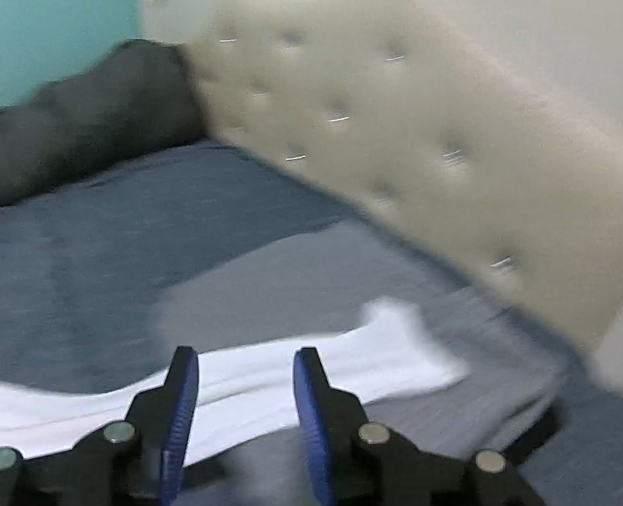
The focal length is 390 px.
Q: From where this photo was taken, how far away is the spot at [127, 205]?
A: 63.3 cm
Q: Find a cream tufted headboard. Give the pixel, then the depth in cm.
A: [438, 153], 43.3 cm
